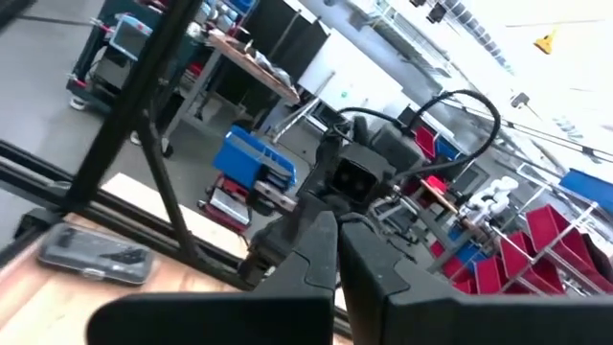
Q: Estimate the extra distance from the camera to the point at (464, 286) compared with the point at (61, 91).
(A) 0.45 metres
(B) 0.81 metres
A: (B)
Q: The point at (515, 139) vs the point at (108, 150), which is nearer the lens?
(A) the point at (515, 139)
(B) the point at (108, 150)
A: (B)
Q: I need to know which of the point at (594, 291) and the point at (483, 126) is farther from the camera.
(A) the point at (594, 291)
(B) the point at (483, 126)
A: (B)
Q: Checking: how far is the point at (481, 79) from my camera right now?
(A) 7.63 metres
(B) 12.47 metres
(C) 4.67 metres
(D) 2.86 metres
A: (C)
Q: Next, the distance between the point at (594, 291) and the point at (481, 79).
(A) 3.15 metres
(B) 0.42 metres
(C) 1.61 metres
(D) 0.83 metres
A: (A)
